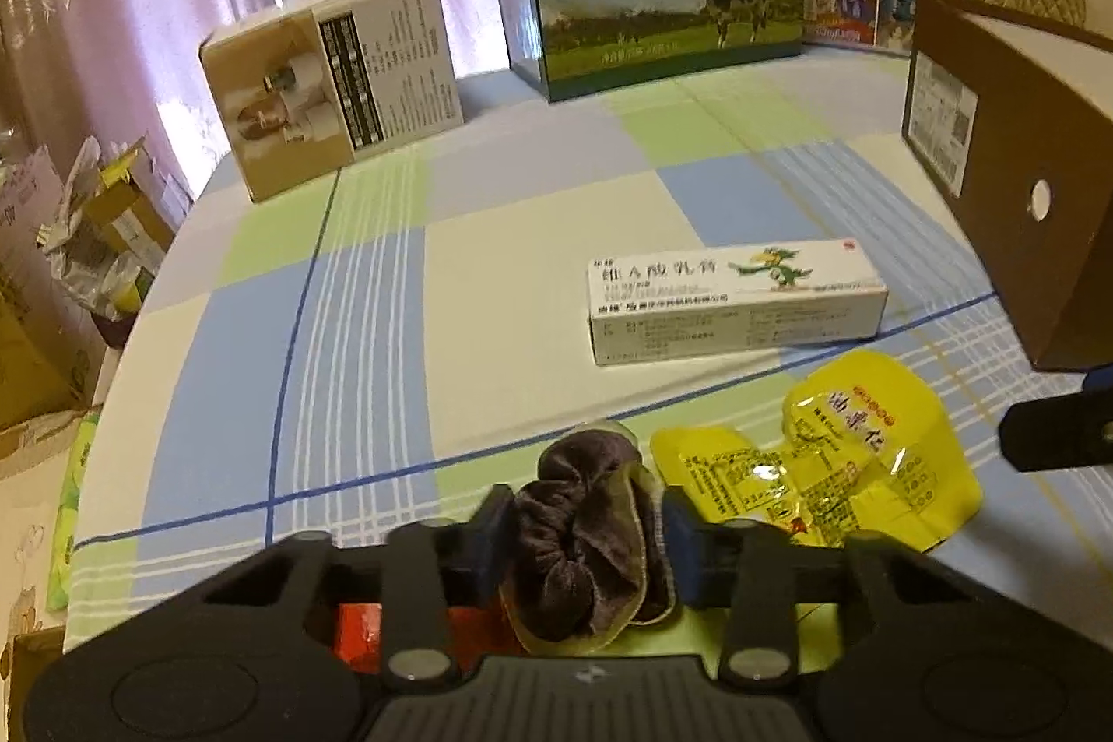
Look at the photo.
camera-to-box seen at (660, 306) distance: 8.8 inches
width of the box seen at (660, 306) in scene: 1.8 inches
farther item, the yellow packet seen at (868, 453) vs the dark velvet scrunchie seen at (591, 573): the yellow packet
